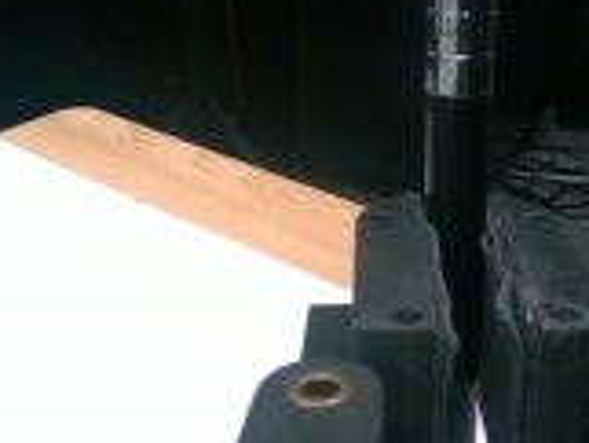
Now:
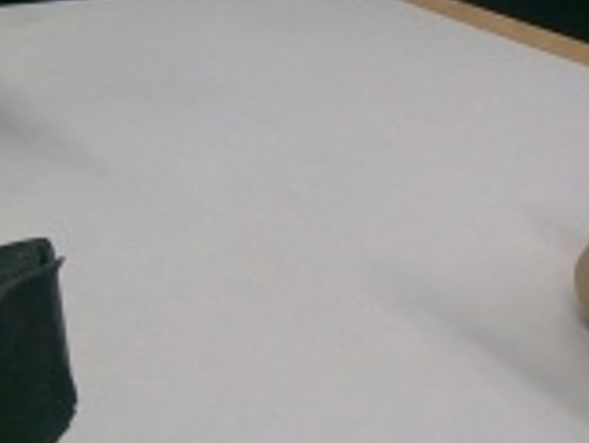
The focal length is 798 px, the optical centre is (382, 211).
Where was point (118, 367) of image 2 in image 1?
out of view
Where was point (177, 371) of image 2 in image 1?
out of view
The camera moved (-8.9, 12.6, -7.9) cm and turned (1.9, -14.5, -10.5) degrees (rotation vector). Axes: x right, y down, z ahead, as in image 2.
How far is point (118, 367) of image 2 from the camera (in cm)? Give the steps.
In image 1: out of view, so can't triangulate
Depth ≈ 22.7 cm
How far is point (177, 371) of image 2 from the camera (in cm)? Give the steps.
In image 1: out of view, so can't triangulate
Depth ≈ 22.7 cm
